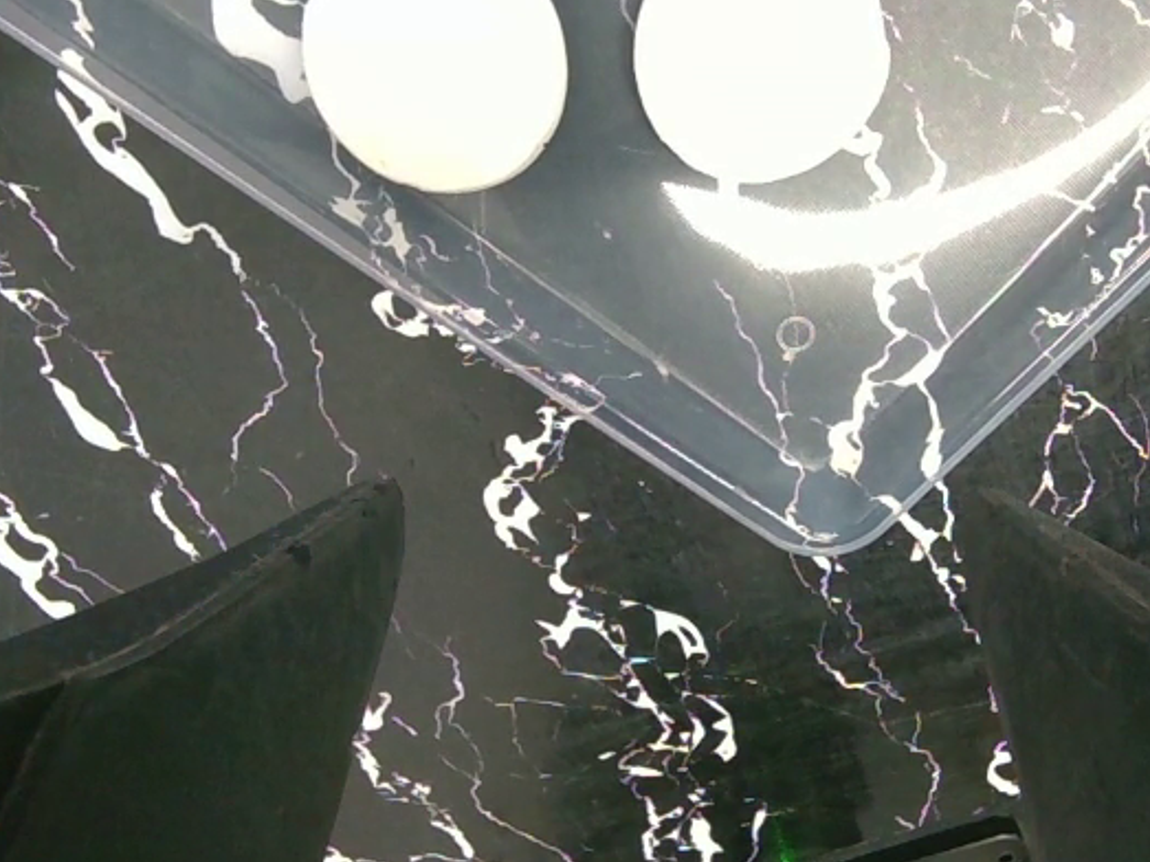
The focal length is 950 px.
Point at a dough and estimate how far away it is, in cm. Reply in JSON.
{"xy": [434, 47], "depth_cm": 22.2}
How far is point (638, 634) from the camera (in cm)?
32.6
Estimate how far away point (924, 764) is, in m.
0.366
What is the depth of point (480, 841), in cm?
37.2
